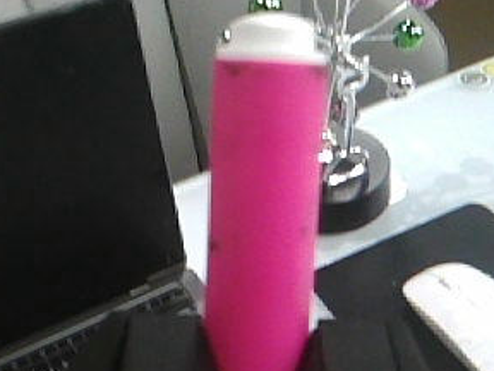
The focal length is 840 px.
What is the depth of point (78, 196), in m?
0.544
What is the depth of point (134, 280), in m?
0.594
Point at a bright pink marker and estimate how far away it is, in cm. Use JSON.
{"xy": [271, 88], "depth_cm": 9.9}
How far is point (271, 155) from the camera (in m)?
0.101
